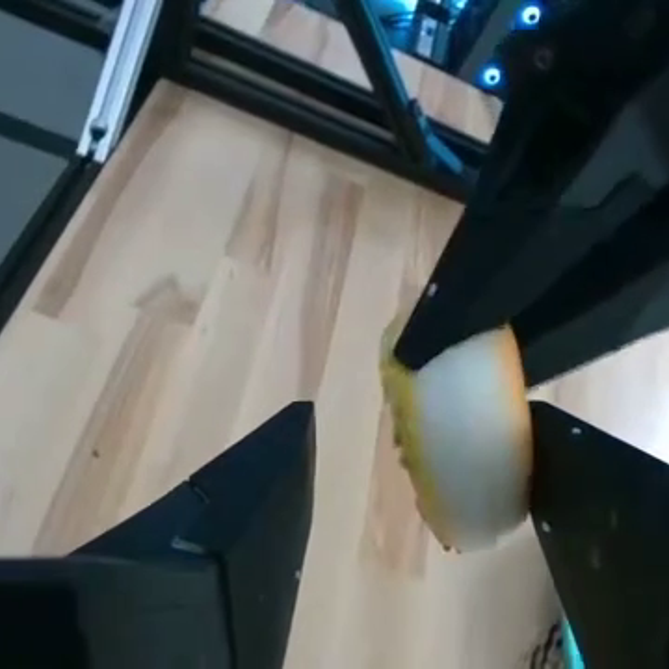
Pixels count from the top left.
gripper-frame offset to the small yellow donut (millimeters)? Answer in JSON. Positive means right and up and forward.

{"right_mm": 4, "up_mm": 11, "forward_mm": -9}

